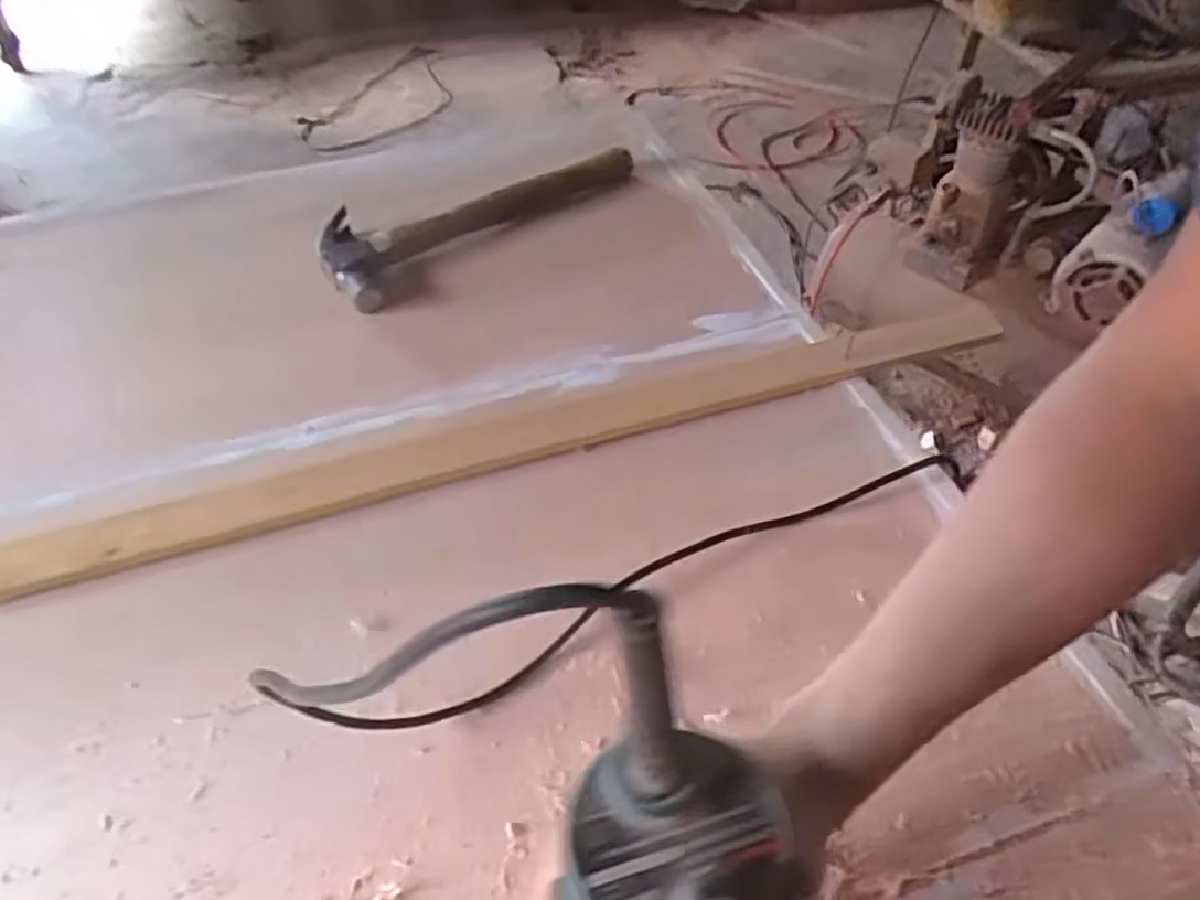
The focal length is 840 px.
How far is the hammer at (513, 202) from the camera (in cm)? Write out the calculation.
Edges: (343, 295), (626, 148)
True span across the view ~ 32.0 cm
Span in pixels = sqrt((626 - 343)**2 + (295 - 148)**2) = 319 px
Depth = focal length * true span / span in pixels = 840 * 32.0 / 319 = 84.3 cm
